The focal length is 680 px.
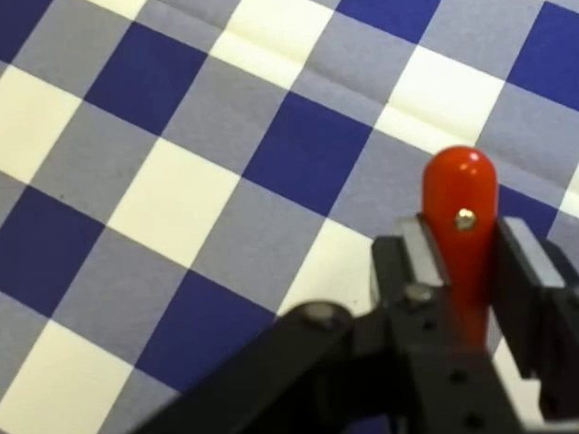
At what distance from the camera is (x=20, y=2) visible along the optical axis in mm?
338

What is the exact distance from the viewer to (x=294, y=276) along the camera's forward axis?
0.28m

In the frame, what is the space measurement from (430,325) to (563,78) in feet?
0.69

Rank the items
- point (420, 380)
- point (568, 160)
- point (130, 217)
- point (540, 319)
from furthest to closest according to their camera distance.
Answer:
point (130, 217) > point (568, 160) > point (540, 319) > point (420, 380)

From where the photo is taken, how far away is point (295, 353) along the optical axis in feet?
0.36

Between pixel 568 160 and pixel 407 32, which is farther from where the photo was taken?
pixel 407 32

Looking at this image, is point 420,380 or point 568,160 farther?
point 568,160

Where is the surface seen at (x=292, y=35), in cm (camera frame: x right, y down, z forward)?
(0.2, -8.4, 31.3)

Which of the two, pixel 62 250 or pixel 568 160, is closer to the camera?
pixel 568 160

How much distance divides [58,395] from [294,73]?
0.17m

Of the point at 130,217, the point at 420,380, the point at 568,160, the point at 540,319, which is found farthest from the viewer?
the point at 130,217

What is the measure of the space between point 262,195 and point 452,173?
0.15 metres

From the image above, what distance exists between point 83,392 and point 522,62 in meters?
0.23

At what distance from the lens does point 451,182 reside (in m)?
0.16

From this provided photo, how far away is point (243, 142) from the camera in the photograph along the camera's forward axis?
0.30 m

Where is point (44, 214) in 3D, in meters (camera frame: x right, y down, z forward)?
(-0.107, -0.001, 0.308)

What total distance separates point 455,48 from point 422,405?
0.24 meters

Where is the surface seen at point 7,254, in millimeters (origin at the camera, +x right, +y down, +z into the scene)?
(-121, 16, 305)

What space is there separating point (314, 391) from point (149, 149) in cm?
22.0

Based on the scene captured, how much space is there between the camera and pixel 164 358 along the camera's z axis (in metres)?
0.28

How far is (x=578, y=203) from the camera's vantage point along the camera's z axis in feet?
0.90

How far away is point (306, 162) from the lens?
0.971 ft

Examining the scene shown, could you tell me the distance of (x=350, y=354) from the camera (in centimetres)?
11.4
